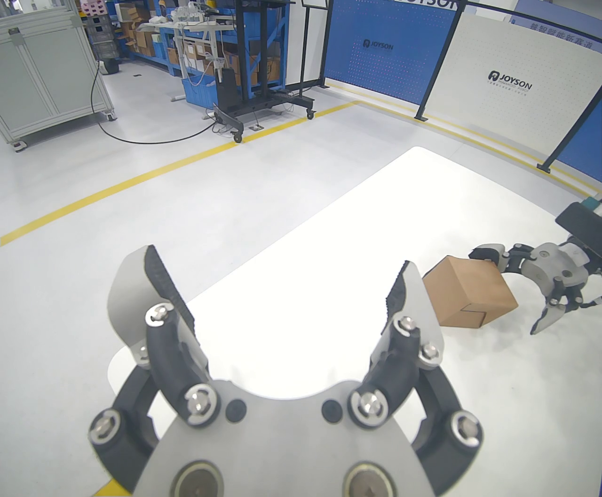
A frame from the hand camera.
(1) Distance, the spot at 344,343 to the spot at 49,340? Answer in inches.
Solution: 46.4
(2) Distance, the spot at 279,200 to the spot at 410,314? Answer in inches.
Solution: 56.8
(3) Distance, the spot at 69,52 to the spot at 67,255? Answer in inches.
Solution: 76.7
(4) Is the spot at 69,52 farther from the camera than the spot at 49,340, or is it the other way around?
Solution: spot at 69,52
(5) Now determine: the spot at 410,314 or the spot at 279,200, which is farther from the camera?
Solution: spot at 279,200
